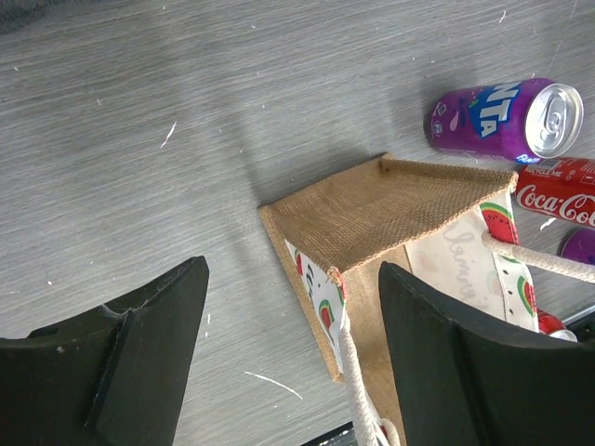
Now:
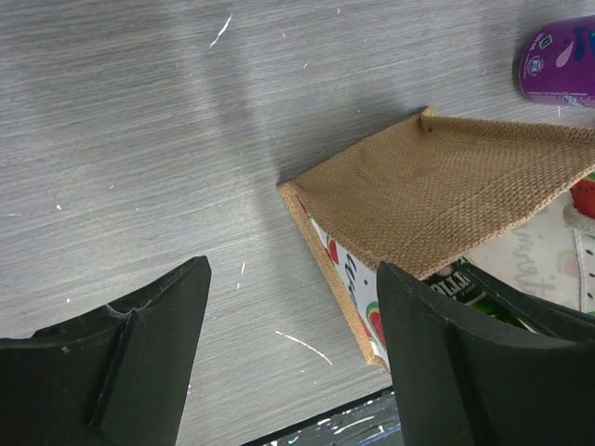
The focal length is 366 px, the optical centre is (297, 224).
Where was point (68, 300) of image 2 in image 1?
hidden
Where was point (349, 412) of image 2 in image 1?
[326, 443]
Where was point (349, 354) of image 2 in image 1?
[317, 388]
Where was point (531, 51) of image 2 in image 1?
[433, 117]
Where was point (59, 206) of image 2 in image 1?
[50, 282]
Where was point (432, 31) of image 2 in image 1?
[346, 110]
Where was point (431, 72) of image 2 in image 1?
[352, 141]
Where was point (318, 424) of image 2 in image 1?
out of view
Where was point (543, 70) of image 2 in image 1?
[443, 132]
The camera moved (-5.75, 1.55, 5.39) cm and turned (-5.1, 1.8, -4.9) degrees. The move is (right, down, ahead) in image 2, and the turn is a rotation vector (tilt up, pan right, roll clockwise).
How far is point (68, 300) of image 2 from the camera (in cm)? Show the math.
Match in image 1: hidden, so can't triangulate
Estimated depth ≈ 26.9 cm
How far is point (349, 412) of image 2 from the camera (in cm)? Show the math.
Match in image 1: (326, 443)
Lens distortion: small
Corrected for the turn = (326, 443) rotated by (5.1, -1.8, 4.9) degrees = (297, 402)
Parallax in x = 297 - 349 = -52 px
Pixels from centre = 297 - 297 = 0 px
Depth = (focal length · move right - pixels from centre · move ahead) / parallax = (366 · (-5.75) - 0 · 5.39) / (-52) = (-2104.5 - 0) / (-52) = -2104.5 / (-52) = 40.5 cm
